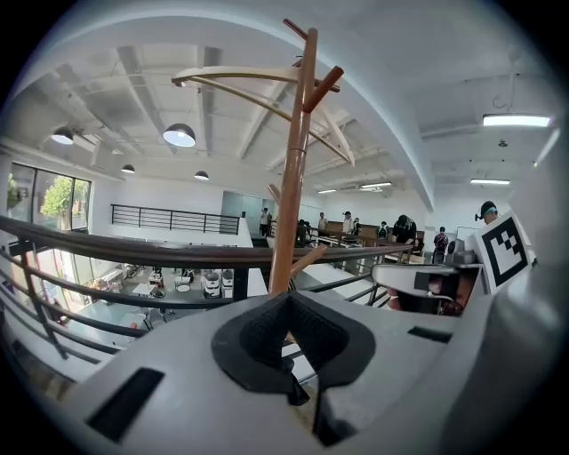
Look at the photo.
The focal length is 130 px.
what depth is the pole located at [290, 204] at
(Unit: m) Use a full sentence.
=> In camera coordinates, the pole located at [290, 204] has a depth of 0.20 meters.
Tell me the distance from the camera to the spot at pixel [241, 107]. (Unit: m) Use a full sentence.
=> The spot at pixel [241, 107] sits 2.59 meters from the camera.
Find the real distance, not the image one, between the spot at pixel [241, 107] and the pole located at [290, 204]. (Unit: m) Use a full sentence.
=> Between the spot at pixel [241, 107] and the pole located at [290, 204], the distance is 3.91 meters.
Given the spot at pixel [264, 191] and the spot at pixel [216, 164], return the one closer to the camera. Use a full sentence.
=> Of the two, the spot at pixel [264, 191] and the spot at pixel [216, 164], the one nearest the camera is the spot at pixel [216, 164].
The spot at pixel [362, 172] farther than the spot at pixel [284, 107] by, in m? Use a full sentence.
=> Relative to the camera, the spot at pixel [362, 172] is deeper than the spot at pixel [284, 107] by 2.23 meters.
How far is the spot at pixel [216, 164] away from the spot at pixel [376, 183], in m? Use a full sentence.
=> The real-world distance between the spot at pixel [216, 164] and the spot at pixel [376, 183] is approximately 6.42 meters.
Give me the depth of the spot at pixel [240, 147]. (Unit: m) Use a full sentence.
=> From where the picture was taken, the spot at pixel [240, 147] is about 4.53 meters away.
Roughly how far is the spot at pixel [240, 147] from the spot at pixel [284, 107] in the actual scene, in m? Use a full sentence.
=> The Euclidean distance from the spot at pixel [240, 147] to the spot at pixel [284, 107] measures 2.66 meters.
